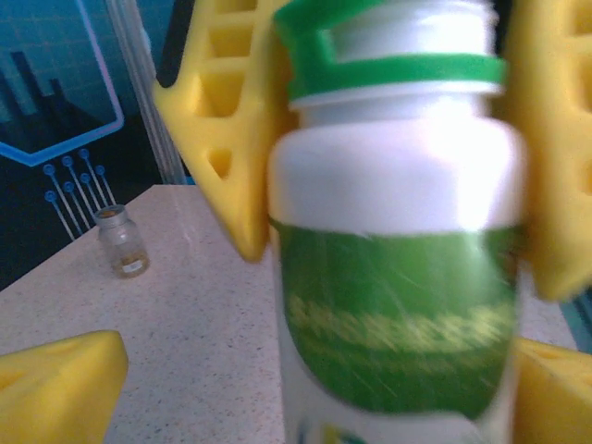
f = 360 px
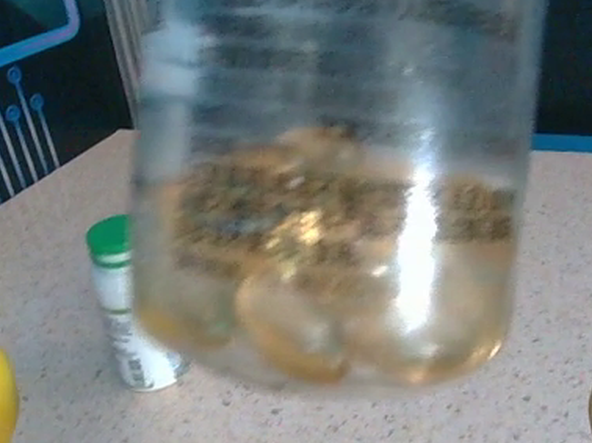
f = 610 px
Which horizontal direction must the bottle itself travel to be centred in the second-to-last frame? left
